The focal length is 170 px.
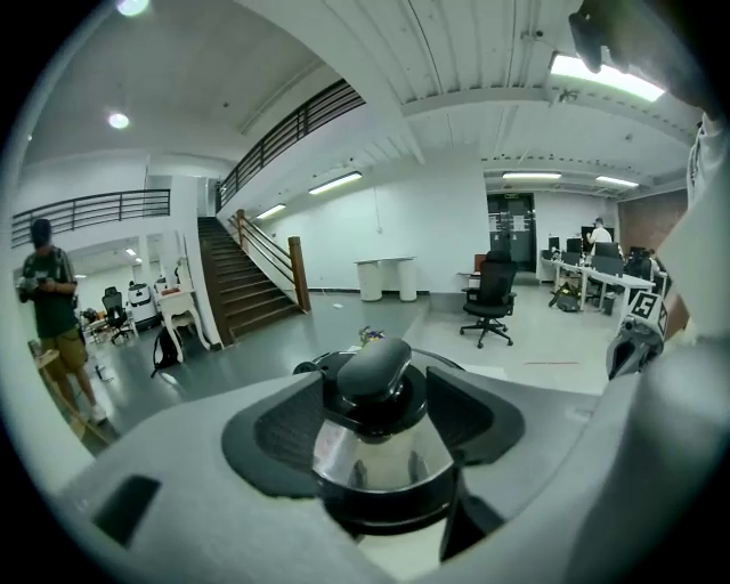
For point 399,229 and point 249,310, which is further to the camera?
point 399,229

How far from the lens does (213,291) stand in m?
1.602

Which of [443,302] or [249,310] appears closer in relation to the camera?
[249,310]

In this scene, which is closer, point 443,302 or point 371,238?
point 443,302

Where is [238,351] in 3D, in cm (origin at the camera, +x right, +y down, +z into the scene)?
(-150.4, 71.8, 161.4)

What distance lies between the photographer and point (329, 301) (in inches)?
134.12

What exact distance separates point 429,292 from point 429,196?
1742mm

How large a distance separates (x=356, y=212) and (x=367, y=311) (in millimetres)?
2133

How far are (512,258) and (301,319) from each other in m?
5.782

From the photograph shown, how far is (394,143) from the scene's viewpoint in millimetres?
2246

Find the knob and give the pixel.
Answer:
(375, 366)

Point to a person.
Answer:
[51,307]

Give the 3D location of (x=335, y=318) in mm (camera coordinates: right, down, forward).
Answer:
(-514, 436, 2461)

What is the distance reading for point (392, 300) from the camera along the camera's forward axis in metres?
3.126

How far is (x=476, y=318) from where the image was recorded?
2511 mm

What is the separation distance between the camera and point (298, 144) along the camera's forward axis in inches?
85.94

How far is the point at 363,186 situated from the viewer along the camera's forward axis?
321.5cm

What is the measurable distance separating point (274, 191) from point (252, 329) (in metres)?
3.080

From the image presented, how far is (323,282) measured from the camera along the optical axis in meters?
4.269
